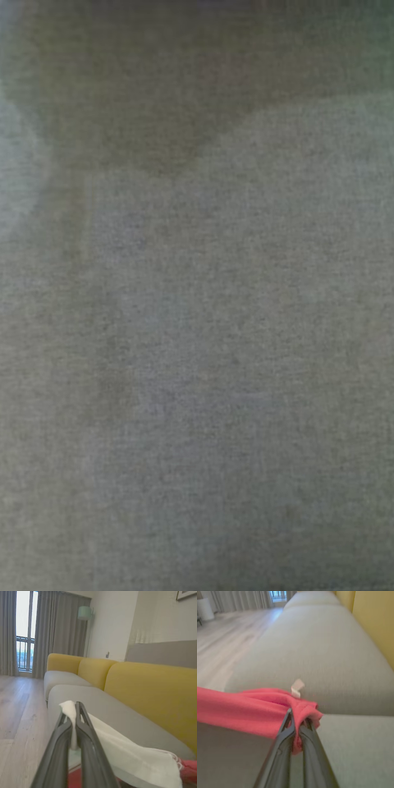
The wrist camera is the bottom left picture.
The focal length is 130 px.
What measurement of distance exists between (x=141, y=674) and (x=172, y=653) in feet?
1.226

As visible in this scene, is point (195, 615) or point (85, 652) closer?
point (195, 615)

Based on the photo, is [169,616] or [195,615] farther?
[169,616]

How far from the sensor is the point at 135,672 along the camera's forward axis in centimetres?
113.5

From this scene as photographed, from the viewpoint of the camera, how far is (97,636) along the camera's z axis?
8.816 ft

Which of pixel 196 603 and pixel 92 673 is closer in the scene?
pixel 196 603

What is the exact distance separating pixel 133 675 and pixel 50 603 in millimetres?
2878

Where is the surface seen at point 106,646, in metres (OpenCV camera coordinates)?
(0.121, -0.710, 2.313)

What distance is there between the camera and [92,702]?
3.025 ft

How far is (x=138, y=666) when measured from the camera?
3.840ft

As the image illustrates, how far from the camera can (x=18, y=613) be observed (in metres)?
2.813

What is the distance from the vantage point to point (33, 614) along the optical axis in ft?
9.617

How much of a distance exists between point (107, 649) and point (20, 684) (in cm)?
168.5

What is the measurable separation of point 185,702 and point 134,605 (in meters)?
1.432

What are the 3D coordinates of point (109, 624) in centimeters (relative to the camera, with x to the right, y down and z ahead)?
(16.7, -105.4, 227.2)

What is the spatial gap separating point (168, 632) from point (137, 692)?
954 mm

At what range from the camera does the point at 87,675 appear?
6.692 ft

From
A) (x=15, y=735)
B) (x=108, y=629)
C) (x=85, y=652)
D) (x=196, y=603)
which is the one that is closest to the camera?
(x=15, y=735)

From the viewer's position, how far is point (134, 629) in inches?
69.02

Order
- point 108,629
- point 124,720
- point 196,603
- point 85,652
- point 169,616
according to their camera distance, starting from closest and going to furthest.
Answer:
1. point 124,720
2. point 196,603
3. point 169,616
4. point 108,629
5. point 85,652

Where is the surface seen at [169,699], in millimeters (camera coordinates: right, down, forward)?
(389, 56, 823)

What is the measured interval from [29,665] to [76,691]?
259.8 centimetres

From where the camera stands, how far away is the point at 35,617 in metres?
2.942
